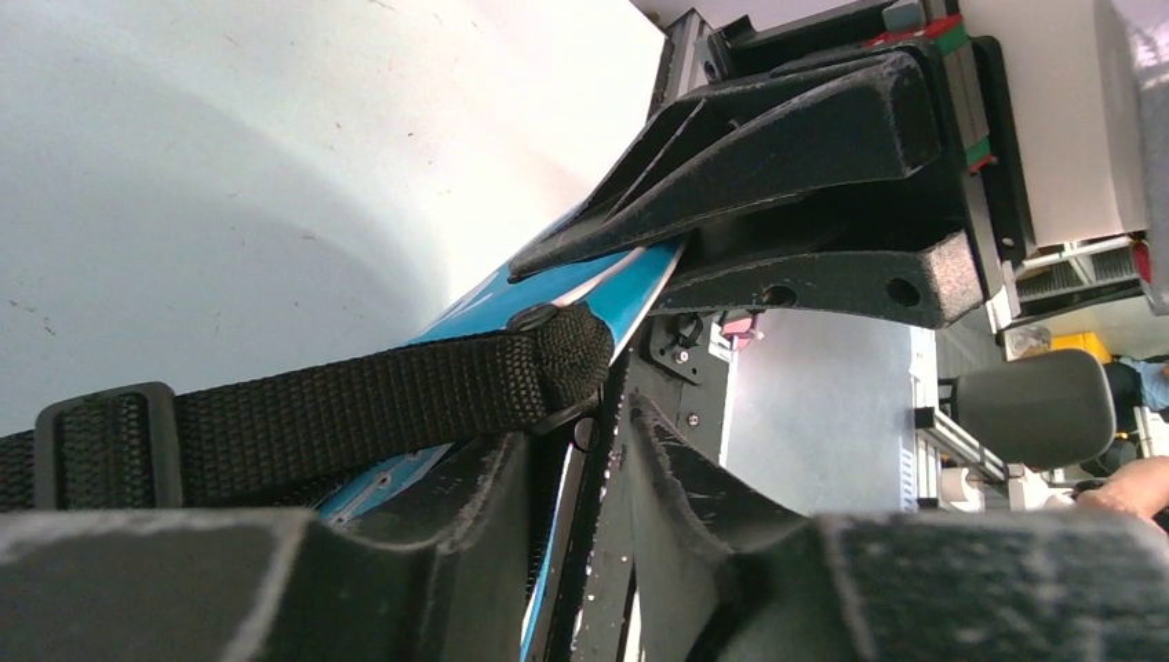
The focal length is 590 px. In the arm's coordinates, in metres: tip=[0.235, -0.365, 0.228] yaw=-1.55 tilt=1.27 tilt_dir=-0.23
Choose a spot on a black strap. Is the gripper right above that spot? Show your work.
Black strap: pixel (345, 415)
Going straight down, the gripper lands at: (325, 464)
Gap right in the image ≈ -0.059 m, after correcting for the viewing angle (in raw pixels, the point is right of the landing spot)
Gap up in the image ≈ -0.010 m, after correcting for the viewing angle (in raw pixels, the point is above the landing spot)
Image right, in the arm's axes = (cos(yaw), sin(yaw)) = (cos(-1.55), sin(-1.55)) = (0.021, -1.000)
Image up, in the arm's axes = (-sin(yaw), cos(yaw)) = (1.000, 0.021)
Move = gap right × image right + gap up × image up = -0.059 × (0.021, -1.000) + (-0.010) × (1.000, 0.021) = (-0.011, 0.059) m
Goal = tip + move = (0.235, -0.365) + (-0.011, 0.059) = (0.224, -0.306) m
Length of the move = √((-0.011)² + 0.059²) = 0.060 m
Lined up (within 0.02 m)? 0.060 ≥ 0.02, so no
